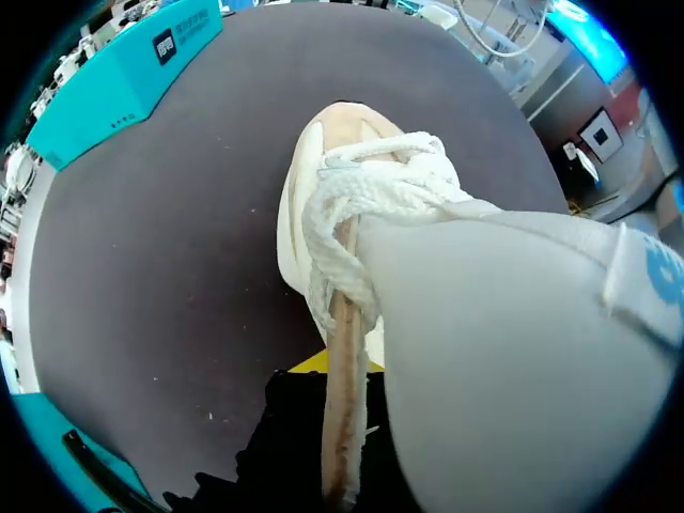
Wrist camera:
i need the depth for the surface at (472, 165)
19.6 cm.

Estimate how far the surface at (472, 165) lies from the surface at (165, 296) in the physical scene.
31.1 cm.

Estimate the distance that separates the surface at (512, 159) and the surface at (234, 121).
33.9 cm.

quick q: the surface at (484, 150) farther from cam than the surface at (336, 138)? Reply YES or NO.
YES.

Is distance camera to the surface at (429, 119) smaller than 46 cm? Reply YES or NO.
YES.

